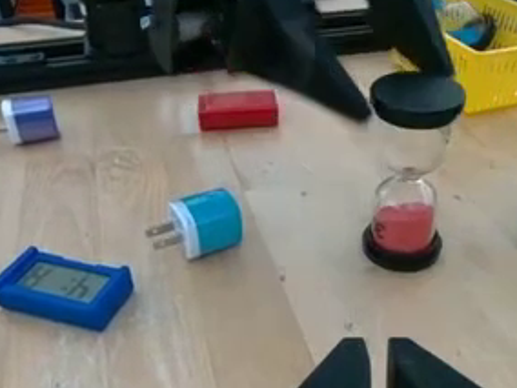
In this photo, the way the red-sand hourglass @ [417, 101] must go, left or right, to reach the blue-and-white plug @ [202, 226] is left.
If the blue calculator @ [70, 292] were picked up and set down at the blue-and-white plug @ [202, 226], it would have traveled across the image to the right.
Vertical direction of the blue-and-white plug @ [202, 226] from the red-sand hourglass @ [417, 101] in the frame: down
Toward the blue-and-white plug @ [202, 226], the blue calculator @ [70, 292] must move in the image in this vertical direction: up.
